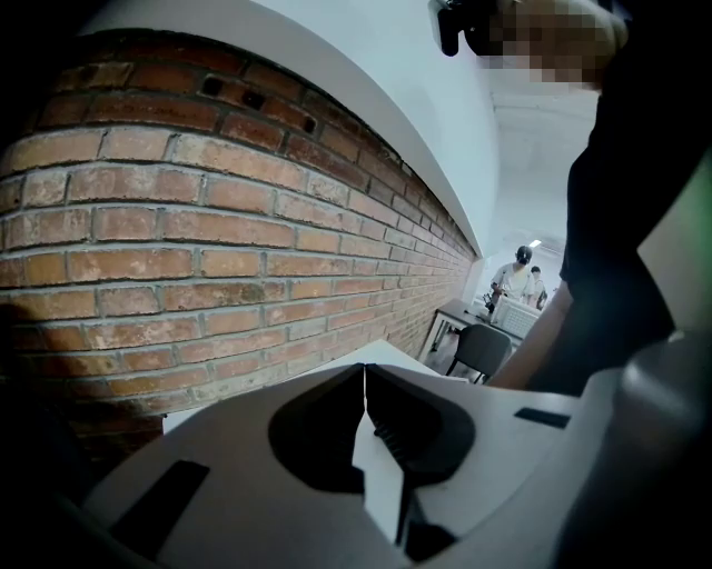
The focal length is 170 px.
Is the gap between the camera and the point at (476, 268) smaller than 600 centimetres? yes
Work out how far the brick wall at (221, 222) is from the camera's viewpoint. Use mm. 226 millimetres
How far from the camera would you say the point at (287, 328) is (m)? 0.390 metres
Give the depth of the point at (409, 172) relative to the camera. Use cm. 52.7 centimetres
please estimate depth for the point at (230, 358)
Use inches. 11.8 inches
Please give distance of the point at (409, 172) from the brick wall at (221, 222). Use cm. 59.3 centimetres
